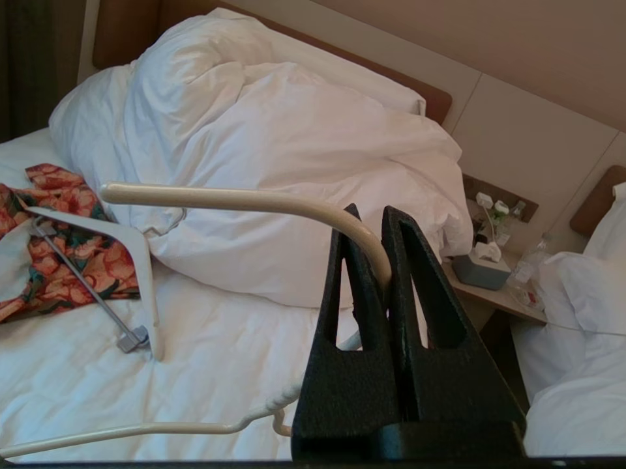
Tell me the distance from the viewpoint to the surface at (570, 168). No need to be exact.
153 centimeters.
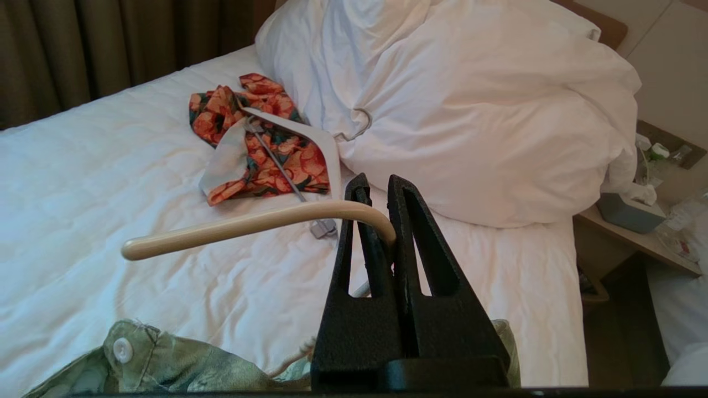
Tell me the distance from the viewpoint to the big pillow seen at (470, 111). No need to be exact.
77 centimeters.
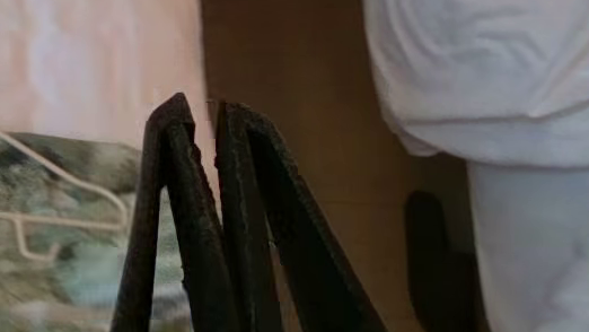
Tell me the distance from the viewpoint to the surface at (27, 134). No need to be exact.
45 centimeters.
